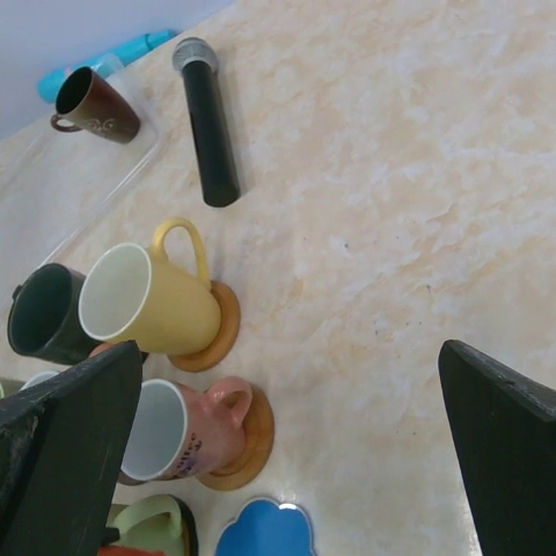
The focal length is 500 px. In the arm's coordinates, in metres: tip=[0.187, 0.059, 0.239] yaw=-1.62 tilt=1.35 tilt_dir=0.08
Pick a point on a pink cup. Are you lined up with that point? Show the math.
Pink cup: pixel (188, 428)
Spot straight below the gripper: (466, 443)
Gap right in the image: about -0.161 m
Gap up in the image: about 0.009 m
Image right, in the arm's axes = (cos(yaw), sin(yaw)) = (cos(-1.62), sin(-1.62)) = (-0.049, -0.999)
Image up, in the arm's axes = (-sin(yaw), cos(yaw)) = (0.999, -0.049)
Move = gap right * image right + gap up * image up = -0.161 * (-0.049, -0.999) + 0.009 * (0.999, -0.049) = (0.017, 0.160) m
Target = tip + move = (0.187, 0.059) + (0.017, 0.160) = (0.204, 0.219) m
Length of the move = sqrt(0.017^2 + 0.160^2) = 0.161 m
Lined up (within 0.02 m)? 0.161 >= 0.02, so no
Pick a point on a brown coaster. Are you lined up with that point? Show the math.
Brown coaster: pixel (225, 480)
Spot straight below the gripper: (466, 443)
Gap right in the image: about -0.192 m
Gap up in the image: about -0.017 m
Image right, in the arm's axes = (cos(yaw), sin(yaw)) = (cos(-1.62), sin(-1.62)) = (-0.049, -0.999)
Image up, in the arm's axes = (-sin(yaw), cos(yaw)) = (0.999, -0.049)
Move = gap right * image right + gap up * image up = -0.192 * (-0.049, -0.999) + (-0.017) * (0.999, -0.049) = (-0.008, 0.193) m
Target = tip + move = (0.187, 0.059) + (-0.008, 0.193) = (0.179, 0.252) m
Length of the move = sqrt((-0.008)^2 + 0.193^2) = 0.193 m
Lined up (within 0.02 m)? 0.193 >= 0.02, so no
